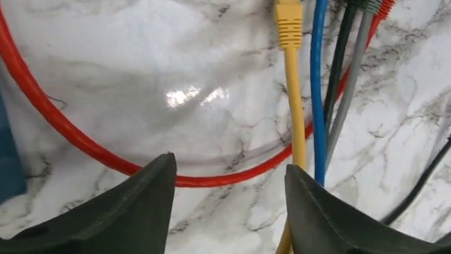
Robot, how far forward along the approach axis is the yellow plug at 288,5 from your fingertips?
Approx. 7.8 centimeters.
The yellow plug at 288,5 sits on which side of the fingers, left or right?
Looks like right.
